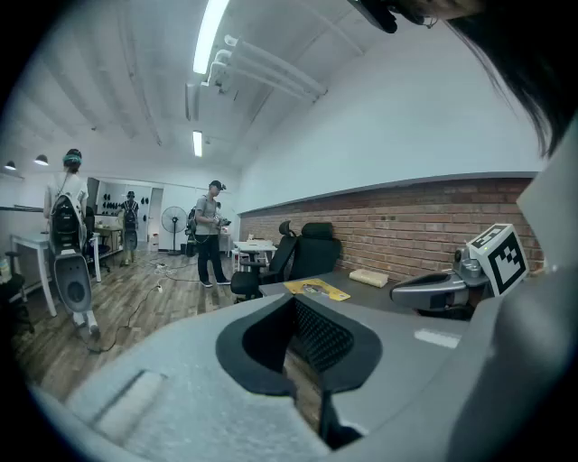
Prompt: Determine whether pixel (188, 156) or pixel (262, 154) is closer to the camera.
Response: Pixel (262, 154), I think.

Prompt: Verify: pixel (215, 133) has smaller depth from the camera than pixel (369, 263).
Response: No.

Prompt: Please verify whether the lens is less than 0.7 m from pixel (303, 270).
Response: No.

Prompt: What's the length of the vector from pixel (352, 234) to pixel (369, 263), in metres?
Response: Close to 0.28 m.

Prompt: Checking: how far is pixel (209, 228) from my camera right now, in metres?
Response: Roughly 2.04 m from the viewpoint.

